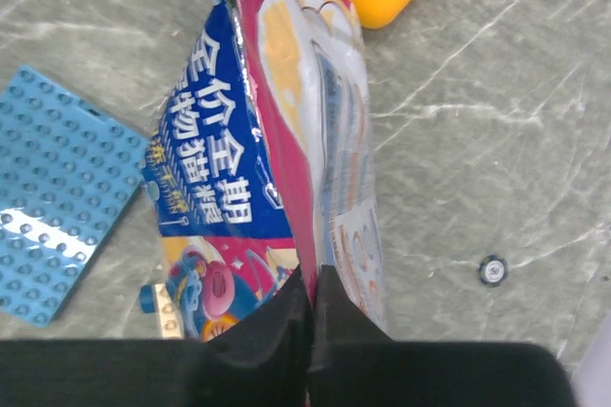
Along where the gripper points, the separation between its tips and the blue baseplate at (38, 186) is 16.3 centimeters.
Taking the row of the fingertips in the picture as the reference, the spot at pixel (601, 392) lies below it.
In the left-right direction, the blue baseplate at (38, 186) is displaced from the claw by 24.9 centimeters to the left.
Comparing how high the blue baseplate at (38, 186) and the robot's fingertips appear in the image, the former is higher.
